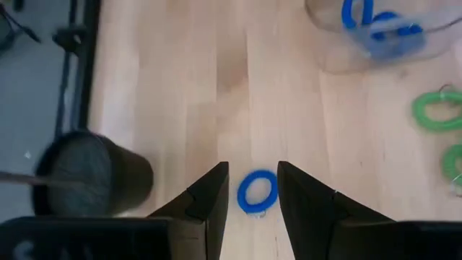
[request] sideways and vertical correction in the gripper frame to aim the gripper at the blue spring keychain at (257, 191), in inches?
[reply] 0.8 in right, then 4.4 in down
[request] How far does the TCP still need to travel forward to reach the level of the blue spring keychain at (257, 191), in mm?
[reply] 151 mm
